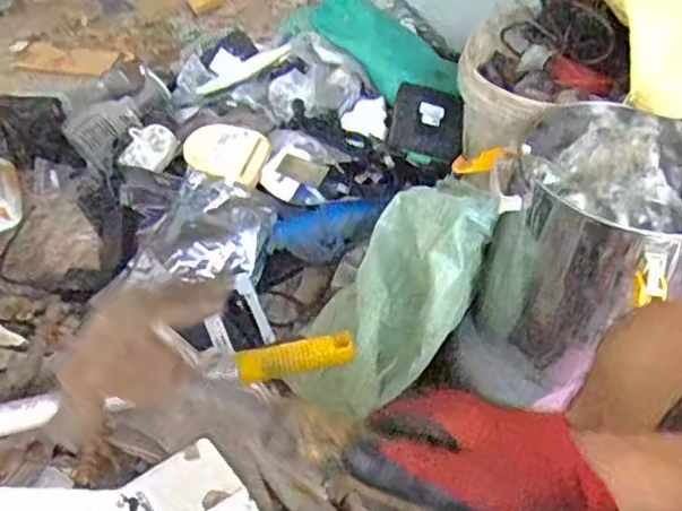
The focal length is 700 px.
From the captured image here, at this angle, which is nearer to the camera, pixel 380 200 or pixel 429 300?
pixel 429 300

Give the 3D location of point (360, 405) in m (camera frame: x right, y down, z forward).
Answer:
(0.025, 0.199, 0.929)

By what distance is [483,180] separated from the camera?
952 mm

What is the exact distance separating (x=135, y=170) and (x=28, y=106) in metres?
0.306

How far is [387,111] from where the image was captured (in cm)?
133.6

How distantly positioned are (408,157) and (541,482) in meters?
0.934

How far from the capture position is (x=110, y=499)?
0.556 meters

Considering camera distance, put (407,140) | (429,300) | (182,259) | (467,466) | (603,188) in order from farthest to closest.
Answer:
(407,140)
(182,259)
(429,300)
(603,188)
(467,466)

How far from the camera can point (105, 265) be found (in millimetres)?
1215

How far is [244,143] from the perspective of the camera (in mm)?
1210

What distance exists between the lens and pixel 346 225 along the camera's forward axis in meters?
1.204

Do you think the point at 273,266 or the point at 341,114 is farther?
the point at 341,114

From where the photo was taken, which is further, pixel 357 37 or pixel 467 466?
pixel 357 37

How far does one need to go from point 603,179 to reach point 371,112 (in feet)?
1.749

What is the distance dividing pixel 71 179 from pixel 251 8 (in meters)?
0.954

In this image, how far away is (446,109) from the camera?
4.068 feet

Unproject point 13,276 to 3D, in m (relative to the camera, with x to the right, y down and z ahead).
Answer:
(-0.581, 0.037, 1.242)

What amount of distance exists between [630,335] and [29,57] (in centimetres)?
168.0

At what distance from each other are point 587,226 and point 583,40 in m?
0.379

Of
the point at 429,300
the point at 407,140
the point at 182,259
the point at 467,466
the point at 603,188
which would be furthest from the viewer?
the point at 407,140

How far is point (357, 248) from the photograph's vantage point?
1.186 meters

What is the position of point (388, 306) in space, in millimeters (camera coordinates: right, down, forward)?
(66, 72, 975)

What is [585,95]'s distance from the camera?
3.451 feet
